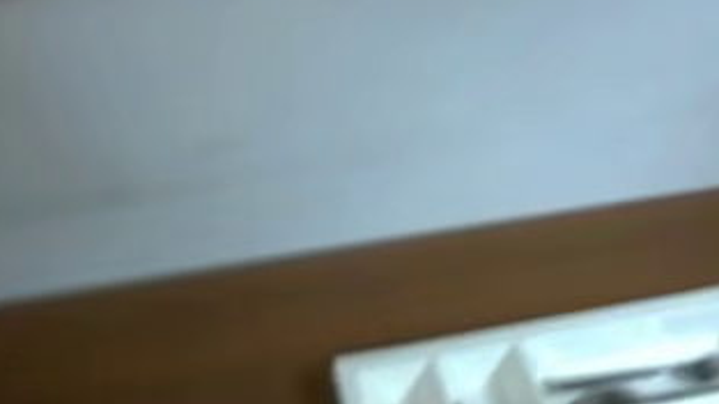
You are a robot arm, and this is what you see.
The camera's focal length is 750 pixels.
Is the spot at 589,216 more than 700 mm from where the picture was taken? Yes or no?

Yes

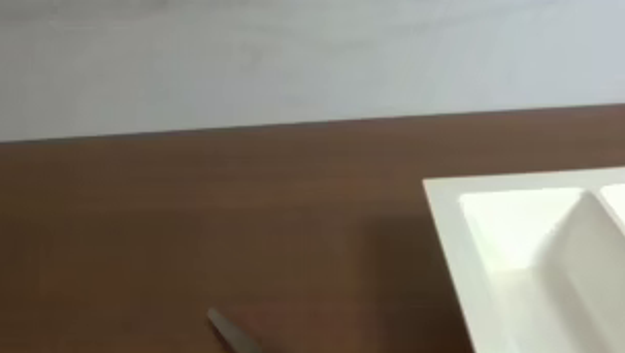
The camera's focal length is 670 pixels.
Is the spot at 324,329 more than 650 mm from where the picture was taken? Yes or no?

No

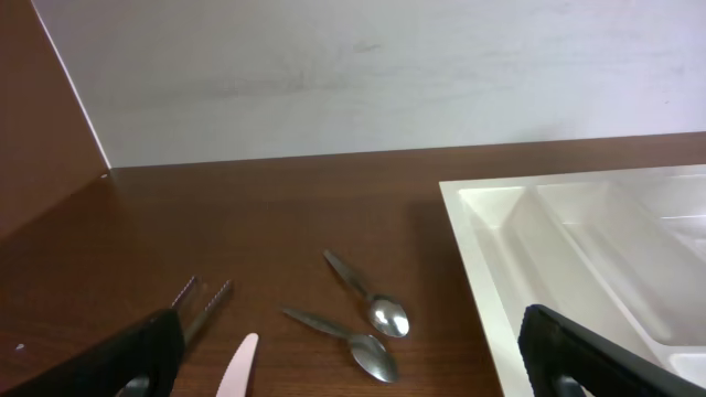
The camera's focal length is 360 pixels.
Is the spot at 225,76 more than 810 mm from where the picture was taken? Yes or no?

No

